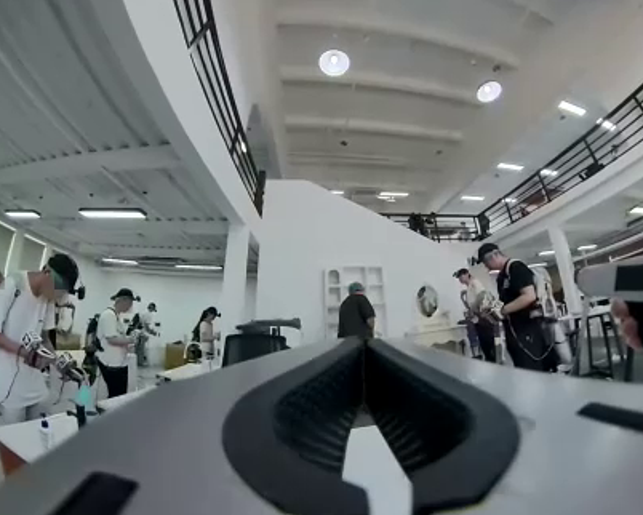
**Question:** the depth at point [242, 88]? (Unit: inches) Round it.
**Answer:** 140 inches

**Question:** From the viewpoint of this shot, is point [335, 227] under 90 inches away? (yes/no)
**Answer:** No

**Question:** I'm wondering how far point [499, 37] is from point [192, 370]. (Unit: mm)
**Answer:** 8359 millimetres

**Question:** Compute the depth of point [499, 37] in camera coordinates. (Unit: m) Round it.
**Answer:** 3.18 metres

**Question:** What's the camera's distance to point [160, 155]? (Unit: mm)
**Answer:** 2102 millimetres

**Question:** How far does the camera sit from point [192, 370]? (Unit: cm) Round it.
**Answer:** 263 centimetres

